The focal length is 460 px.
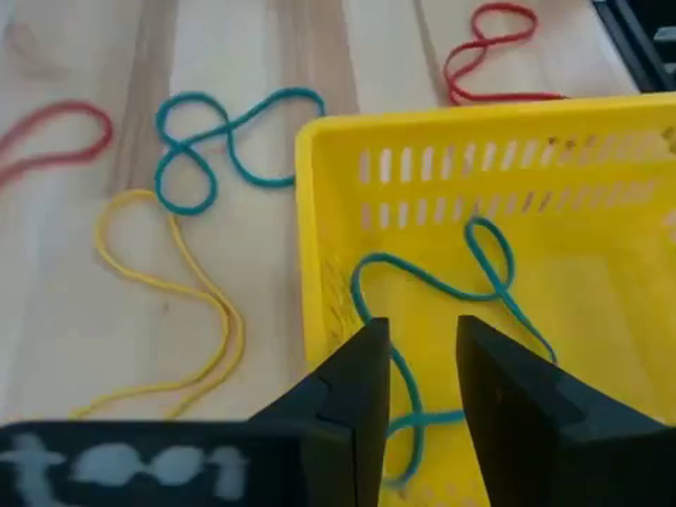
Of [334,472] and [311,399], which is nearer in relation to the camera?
[334,472]

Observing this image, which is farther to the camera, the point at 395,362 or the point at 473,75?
the point at 473,75

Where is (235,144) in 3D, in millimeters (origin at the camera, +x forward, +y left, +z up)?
(213, 46, 49)

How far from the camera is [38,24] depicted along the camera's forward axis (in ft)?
0.858

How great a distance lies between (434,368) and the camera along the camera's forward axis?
15.8 centimetres

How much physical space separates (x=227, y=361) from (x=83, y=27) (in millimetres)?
207

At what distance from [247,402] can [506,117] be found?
127 mm

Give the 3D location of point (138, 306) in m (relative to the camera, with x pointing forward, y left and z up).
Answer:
(0.179, 0.074, -0.020)

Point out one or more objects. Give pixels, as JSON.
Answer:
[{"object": "teal rubber band", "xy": [500, 290]}]

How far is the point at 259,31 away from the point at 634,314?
22.7 centimetres

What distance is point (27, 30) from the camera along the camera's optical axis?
0.259m

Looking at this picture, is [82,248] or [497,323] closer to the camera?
[497,323]

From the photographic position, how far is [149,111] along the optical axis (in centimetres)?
22.7

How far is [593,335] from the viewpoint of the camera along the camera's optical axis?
0.520ft

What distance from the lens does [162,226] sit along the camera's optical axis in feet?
0.641

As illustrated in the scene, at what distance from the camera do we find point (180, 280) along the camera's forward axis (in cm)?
18.3

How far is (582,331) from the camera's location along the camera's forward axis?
16.0 centimetres

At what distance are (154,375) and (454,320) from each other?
0.109m
